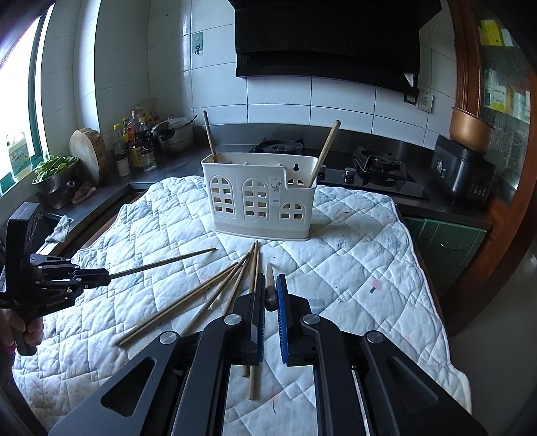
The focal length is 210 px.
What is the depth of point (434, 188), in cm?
66.6
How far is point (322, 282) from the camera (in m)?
0.301
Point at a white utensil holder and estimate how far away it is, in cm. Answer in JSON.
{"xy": [258, 194], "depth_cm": 33.8}
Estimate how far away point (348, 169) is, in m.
0.671
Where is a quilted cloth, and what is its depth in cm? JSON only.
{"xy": [356, 270], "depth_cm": 31.7}
